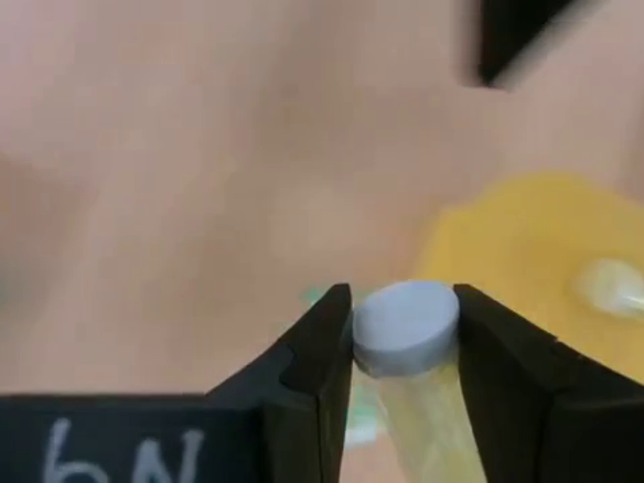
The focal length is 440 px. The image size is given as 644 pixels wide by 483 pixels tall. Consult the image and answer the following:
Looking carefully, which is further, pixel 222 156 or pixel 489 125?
pixel 489 125

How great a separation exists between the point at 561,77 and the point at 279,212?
162mm

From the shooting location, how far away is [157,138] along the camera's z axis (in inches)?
6.93

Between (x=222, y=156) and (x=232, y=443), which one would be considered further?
(x=222, y=156)

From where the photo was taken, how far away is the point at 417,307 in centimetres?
9.5

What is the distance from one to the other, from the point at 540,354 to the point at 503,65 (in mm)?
85

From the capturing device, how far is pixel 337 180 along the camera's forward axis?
19.1cm

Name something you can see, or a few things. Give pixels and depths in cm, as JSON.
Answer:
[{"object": "white-capped vial", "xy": [404, 329], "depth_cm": 9.0}]

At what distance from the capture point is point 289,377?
0.066m

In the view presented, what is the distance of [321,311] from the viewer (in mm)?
96

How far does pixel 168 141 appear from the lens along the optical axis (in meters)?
0.177

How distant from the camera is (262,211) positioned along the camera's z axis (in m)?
0.185

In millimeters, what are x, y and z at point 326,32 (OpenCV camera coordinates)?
(2, -91, 189)

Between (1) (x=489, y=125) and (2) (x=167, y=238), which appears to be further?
(1) (x=489, y=125)

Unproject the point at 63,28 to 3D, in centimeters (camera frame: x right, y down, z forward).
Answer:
(-9.6, -7.9, 16.9)

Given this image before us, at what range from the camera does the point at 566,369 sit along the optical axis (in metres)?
0.066

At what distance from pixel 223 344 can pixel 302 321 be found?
101 millimetres

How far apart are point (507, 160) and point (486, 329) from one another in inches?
6.10
